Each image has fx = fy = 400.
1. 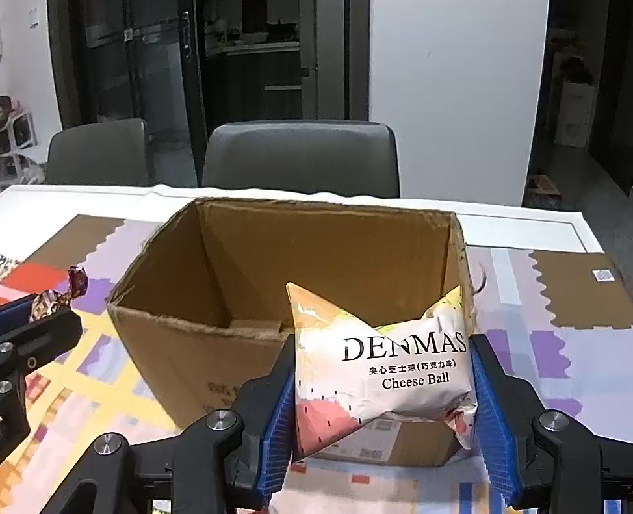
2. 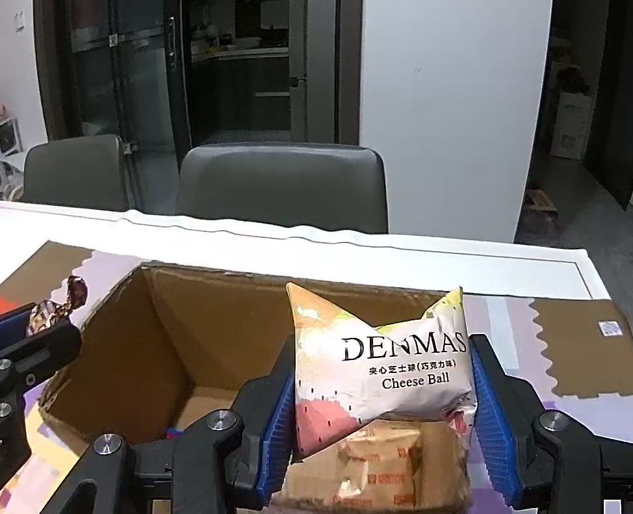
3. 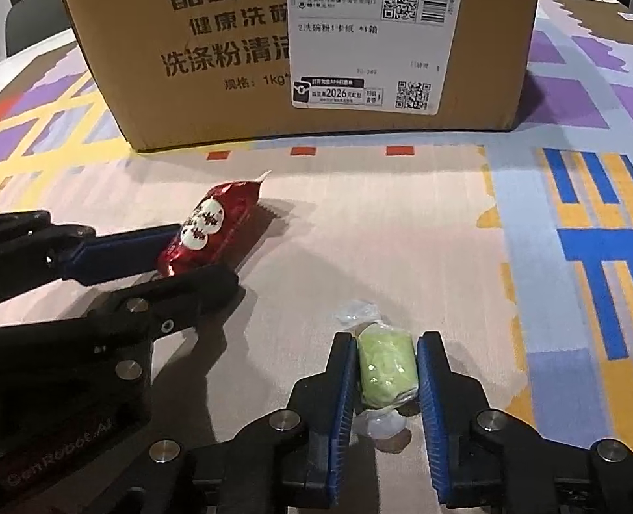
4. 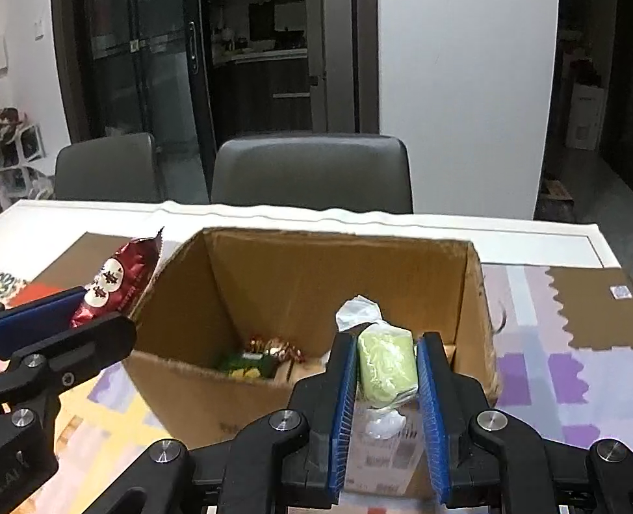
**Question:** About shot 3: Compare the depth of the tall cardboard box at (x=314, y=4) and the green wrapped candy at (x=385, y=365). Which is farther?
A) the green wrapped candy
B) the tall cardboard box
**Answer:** B

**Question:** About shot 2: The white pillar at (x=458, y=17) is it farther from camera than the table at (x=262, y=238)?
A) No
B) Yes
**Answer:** B

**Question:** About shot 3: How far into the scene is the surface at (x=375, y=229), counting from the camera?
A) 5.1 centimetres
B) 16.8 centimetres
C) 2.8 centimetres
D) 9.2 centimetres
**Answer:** B

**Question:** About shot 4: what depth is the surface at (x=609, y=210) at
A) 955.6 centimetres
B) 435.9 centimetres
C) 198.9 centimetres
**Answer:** C

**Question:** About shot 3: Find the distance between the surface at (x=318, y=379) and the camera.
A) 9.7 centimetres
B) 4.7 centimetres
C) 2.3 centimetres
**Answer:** A

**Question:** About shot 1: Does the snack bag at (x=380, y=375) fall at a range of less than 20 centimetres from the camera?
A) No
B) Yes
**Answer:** B

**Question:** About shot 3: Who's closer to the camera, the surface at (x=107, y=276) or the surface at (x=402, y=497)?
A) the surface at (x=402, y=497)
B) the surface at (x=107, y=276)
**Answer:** A

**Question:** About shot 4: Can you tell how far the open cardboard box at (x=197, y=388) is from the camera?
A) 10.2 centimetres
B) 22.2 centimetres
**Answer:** B

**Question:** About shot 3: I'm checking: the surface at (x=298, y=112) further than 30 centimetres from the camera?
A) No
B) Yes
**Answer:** A

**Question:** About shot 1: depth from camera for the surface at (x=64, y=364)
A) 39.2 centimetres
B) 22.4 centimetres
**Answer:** A

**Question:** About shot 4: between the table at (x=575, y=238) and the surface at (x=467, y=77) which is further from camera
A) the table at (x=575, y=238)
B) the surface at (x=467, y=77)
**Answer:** B

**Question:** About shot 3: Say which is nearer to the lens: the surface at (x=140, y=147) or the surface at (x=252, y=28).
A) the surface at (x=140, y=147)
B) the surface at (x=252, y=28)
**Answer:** B

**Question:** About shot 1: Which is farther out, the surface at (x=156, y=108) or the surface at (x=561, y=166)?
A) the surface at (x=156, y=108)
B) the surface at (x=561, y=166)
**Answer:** B

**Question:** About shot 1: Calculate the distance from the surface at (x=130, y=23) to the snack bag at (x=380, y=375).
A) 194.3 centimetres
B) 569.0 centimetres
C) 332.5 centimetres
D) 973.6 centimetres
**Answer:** A

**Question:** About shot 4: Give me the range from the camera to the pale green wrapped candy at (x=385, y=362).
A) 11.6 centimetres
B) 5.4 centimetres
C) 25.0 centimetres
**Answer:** A

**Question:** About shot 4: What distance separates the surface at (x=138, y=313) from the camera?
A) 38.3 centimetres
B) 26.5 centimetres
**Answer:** B

